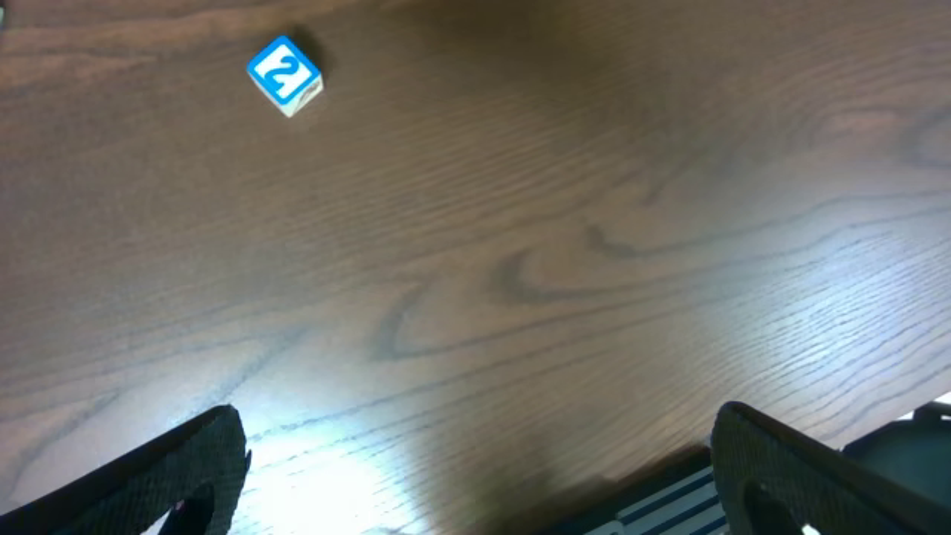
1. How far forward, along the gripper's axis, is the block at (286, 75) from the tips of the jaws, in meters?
0.218
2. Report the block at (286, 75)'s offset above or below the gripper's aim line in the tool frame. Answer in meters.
up: 0.057
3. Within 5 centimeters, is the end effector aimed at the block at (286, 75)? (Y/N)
N.
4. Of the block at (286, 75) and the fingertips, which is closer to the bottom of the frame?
The fingertips.
